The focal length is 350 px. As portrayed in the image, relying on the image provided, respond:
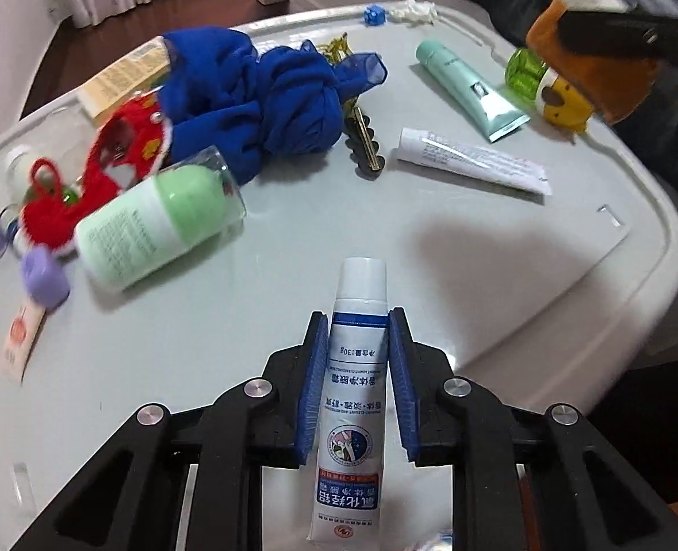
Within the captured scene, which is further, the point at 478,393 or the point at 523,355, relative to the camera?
the point at 523,355

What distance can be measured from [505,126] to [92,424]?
0.351m

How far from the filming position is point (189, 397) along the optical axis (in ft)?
0.523

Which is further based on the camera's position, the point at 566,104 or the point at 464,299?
the point at 566,104

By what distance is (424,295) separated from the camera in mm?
188

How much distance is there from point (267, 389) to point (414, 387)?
3.5 centimetres

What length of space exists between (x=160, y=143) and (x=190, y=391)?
0.149 m

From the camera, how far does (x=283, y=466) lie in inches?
2.70

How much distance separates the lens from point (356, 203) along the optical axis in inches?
8.51

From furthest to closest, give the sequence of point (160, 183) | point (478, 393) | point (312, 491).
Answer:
1. point (160, 183)
2. point (312, 491)
3. point (478, 393)

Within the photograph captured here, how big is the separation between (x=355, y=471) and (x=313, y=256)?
124 mm

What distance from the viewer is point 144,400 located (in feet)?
0.513

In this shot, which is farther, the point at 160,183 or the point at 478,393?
the point at 160,183

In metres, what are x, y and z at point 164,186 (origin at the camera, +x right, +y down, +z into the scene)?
(-0.091, -0.044, 0.162)

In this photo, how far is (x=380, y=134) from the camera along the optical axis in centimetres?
24.5

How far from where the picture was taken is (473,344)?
0.574ft

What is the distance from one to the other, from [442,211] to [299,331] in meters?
0.115

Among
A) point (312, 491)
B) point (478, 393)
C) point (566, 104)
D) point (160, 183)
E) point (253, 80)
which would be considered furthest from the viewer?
point (566, 104)

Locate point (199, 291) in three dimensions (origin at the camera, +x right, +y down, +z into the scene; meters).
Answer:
(-0.078, 0.010, 0.186)

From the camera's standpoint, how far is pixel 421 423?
7.3cm

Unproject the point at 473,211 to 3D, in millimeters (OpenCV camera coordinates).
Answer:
(87, -40, 214)

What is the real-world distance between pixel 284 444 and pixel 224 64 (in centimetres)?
20.7

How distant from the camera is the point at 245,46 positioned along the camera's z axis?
0.686 feet
